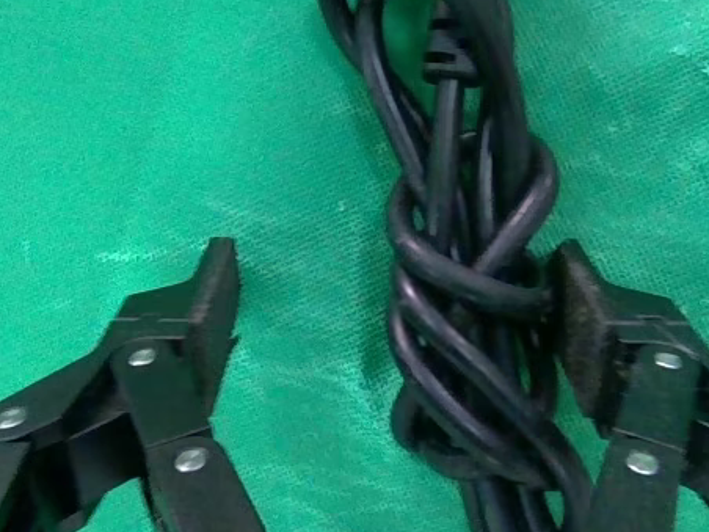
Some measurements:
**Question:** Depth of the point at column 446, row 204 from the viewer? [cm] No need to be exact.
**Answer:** About 14 centimeters.

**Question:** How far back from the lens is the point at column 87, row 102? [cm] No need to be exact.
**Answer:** About 16 centimeters.

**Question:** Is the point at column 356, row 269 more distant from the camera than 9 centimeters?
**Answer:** Yes.

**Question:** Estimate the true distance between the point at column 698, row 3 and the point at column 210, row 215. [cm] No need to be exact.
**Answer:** ~12 centimeters

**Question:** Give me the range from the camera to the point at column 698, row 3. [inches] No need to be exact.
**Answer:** Somewhere near 6 inches.

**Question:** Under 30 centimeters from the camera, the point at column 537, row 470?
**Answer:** Yes.

